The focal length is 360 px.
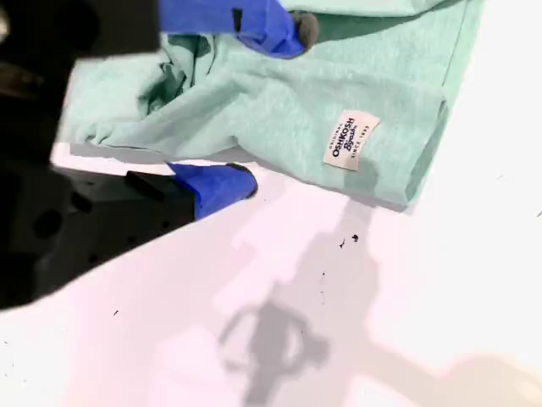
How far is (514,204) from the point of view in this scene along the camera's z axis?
5.12 inches

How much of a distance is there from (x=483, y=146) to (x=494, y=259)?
0.045 metres

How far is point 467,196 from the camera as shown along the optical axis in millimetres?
138

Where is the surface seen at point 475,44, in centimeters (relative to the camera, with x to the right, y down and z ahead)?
(7.1, -6.3, 14.2)

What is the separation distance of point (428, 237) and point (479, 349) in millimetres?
45

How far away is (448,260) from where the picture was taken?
0.139 m

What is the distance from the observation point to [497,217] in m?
0.132

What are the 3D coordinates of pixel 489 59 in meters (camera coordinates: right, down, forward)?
(0.074, -0.056, 0.138)

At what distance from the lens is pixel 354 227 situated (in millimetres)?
160

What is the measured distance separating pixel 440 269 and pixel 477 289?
0.53 inches

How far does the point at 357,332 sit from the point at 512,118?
10.9 cm

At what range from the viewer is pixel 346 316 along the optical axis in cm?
15.6

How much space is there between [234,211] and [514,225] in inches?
5.00

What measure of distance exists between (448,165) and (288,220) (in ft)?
0.248

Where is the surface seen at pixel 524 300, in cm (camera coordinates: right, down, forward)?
(7.9, 3.9, 12.5)

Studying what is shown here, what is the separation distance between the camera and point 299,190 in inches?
6.95

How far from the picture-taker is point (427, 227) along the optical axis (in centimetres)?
14.4

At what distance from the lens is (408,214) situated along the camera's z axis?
14.9 cm
